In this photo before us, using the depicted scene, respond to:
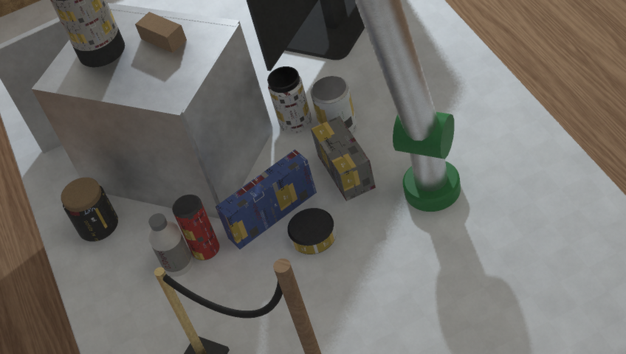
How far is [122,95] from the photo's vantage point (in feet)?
5.770

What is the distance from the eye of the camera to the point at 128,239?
1.921 m

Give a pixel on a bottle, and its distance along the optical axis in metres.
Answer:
(169, 245), 1.776 metres

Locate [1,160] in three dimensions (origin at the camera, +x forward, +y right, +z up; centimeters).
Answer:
(326.8, -100.3, 5.4)

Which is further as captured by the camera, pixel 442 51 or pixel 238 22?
pixel 442 51

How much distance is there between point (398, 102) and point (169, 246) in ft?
1.589

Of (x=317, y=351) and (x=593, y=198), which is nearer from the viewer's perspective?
(x=317, y=351)

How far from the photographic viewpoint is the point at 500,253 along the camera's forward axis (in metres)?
1.744

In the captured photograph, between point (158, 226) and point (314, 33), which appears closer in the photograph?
point (158, 226)

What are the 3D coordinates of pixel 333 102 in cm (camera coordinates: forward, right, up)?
(190.7, 3.8, 14.1)

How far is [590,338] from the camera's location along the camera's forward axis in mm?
1606

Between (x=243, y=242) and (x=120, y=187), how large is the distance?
0.291 metres

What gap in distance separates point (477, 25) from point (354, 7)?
1137 mm

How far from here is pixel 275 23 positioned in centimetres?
199.6

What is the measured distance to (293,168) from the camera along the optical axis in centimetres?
183.0

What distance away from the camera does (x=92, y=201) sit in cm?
186.0

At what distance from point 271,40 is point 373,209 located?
404mm

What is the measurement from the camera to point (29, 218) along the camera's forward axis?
3.076 metres
